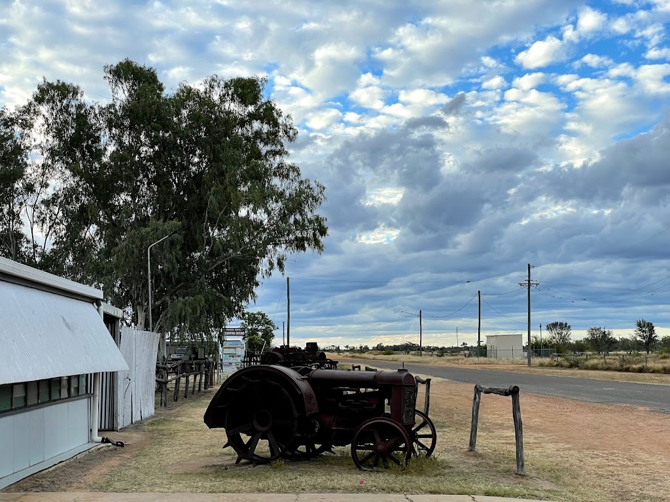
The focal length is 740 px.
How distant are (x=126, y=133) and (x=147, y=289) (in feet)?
26.8

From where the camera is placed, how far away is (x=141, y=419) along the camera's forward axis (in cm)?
1852

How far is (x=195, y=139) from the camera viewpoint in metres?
38.0

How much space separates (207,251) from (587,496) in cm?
2927

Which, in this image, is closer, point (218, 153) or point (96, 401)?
point (96, 401)

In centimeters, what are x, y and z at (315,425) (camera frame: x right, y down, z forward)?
(-29, 253, 1070)

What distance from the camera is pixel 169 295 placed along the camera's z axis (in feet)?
121

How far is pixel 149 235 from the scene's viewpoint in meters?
34.5

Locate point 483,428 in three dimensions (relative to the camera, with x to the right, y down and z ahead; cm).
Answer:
(342, 408, 1697)

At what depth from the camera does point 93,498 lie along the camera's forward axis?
858 centimetres

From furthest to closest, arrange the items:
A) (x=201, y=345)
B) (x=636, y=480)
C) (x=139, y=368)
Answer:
(x=201, y=345), (x=139, y=368), (x=636, y=480)

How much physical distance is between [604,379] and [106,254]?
27.3 m

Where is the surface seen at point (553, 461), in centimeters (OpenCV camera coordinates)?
(357, 344, 1204)

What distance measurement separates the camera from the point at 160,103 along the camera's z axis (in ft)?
121

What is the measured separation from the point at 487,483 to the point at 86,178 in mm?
31392

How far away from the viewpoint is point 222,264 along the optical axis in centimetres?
3741

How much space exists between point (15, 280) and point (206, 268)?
2635 cm

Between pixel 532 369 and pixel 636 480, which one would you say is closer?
pixel 636 480

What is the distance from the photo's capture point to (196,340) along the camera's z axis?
35.4 m

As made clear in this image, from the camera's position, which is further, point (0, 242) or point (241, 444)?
point (0, 242)

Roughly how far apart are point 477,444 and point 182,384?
2567 cm

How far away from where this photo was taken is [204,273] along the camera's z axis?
36250mm

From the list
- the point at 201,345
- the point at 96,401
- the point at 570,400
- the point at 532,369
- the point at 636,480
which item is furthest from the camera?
the point at 532,369
